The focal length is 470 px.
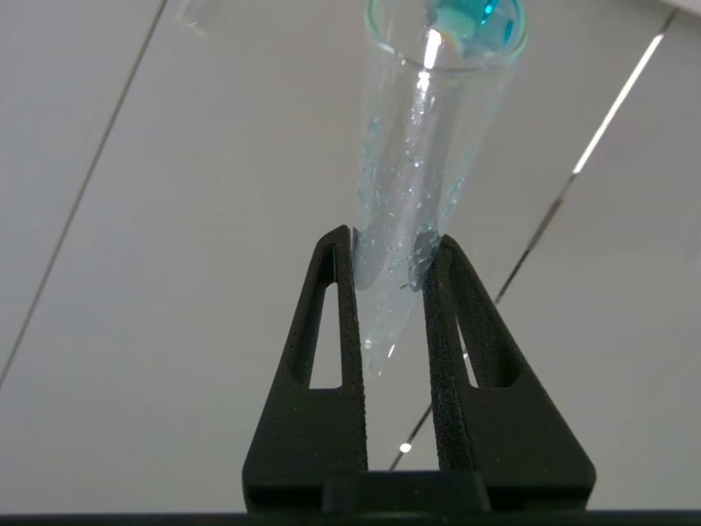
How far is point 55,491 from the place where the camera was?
0.513 meters

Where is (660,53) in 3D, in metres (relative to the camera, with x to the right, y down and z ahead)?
(0.226, -0.152, 0.340)

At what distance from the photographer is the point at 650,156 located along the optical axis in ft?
1.135

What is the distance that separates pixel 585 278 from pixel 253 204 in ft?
0.936

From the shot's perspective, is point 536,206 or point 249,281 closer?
point 536,206

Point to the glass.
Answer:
[422, 147]

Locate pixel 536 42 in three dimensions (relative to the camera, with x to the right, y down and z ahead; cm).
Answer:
(14.3, -17.0, 36.0)

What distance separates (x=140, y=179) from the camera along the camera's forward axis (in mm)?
457

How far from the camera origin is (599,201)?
358 millimetres

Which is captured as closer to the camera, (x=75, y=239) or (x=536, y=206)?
(x=536, y=206)

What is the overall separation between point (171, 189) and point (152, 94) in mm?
93

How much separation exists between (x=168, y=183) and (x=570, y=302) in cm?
37.2

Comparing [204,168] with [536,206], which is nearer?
[536,206]

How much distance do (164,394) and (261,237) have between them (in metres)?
0.190

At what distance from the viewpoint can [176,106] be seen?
44.2cm

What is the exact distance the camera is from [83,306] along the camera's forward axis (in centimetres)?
48.4

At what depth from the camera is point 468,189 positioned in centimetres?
38.2

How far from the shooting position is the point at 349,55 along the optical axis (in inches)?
15.62
